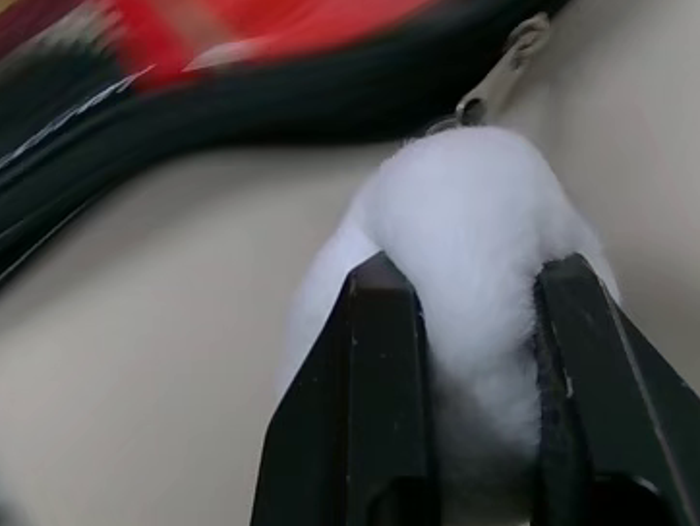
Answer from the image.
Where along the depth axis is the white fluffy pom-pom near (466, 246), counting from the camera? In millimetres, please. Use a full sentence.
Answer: The white fluffy pom-pom near (466, 246) has a depth from the camera of 77 millimetres.
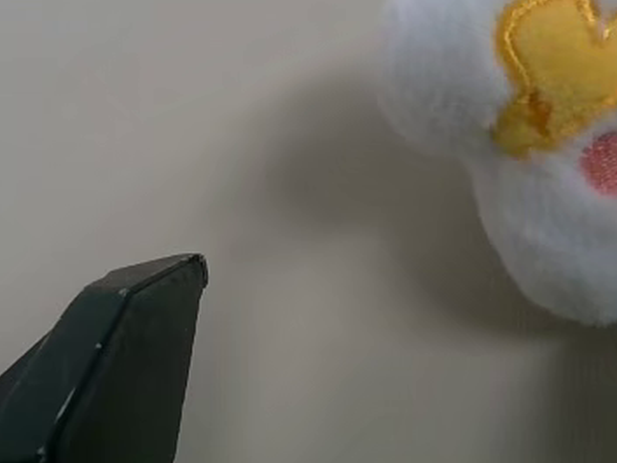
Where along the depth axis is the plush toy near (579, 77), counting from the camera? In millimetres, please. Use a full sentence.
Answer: The plush toy near (579, 77) has a depth from the camera of 81 millimetres.
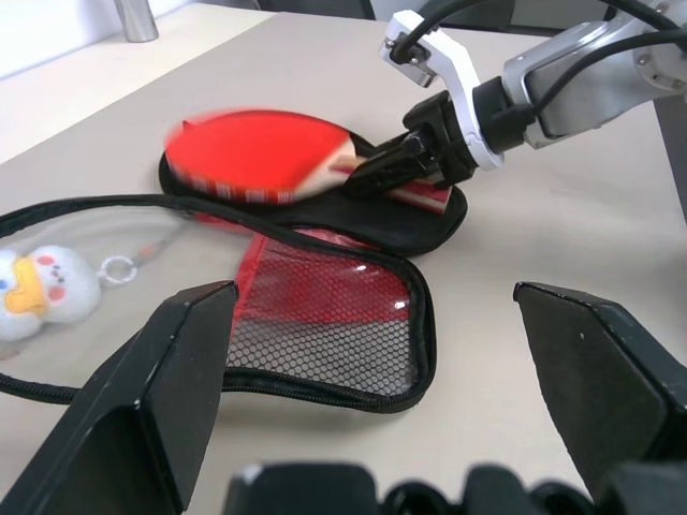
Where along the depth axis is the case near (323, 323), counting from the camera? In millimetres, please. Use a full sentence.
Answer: The case near (323, 323) has a depth from the camera of 243 millimetres.
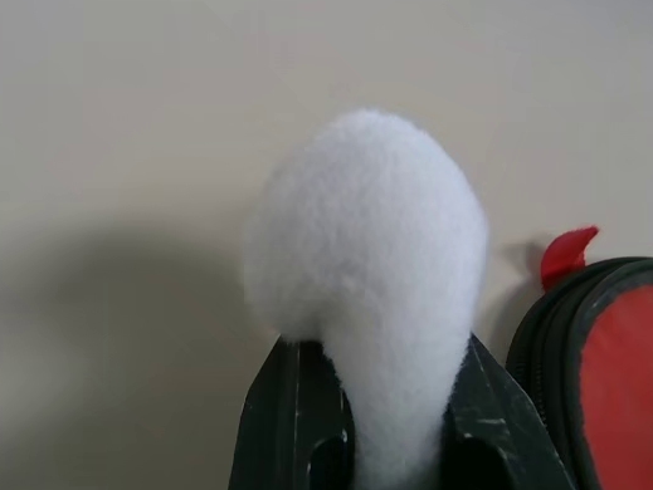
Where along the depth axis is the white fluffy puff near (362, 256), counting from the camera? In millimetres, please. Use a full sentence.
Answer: The white fluffy puff near (362, 256) has a depth from the camera of 59 millimetres.
